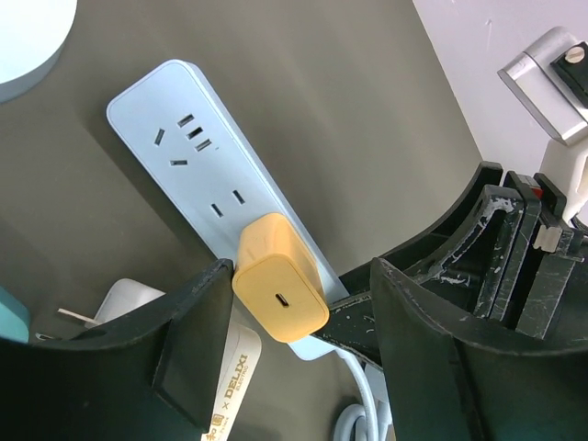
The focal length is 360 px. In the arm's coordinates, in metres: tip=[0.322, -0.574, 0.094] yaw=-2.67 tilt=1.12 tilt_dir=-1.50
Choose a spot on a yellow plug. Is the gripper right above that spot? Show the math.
Yellow plug: pixel (277, 280)
Spot straight below the gripper: (301, 267)
Offset right in the picture ≈ -0.012 m
Offset up in the picture ≈ -0.005 m
Picture right, in the arm's axes = (cos(yaw), sin(yaw)) = (cos(-2.67), sin(-2.67)) = (-0.891, -0.454)
Picture up, in the arm's axes = (-sin(yaw), cos(yaw)) = (0.454, -0.891)
Move = offset right × picture right + offset up × picture up = -0.012 × (-0.891, -0.454) + (-0.005) × (0.454, -0.891) = (0.008, 0.010) m
Target = tip + move = (0.322, -0.574) + (0.008, 0.010) = (0.330, -0.564) m
Distance to move = √(0.008² + 0.010²) = 0.013 m
Lined up (within 0.02 m)? 0.013 < 0.02, so yes
